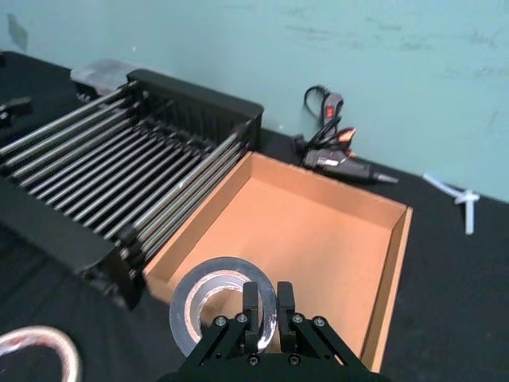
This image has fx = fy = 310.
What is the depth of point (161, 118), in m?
0.472
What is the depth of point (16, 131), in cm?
48.4
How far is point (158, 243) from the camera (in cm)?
29.7
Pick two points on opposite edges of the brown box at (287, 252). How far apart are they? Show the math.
True size ≈ 20.2 cm
Edge pixels: (187, 219), (396, 288)
Size in the image = √((396 − 187)² + (288 − 219)²) = 220 px
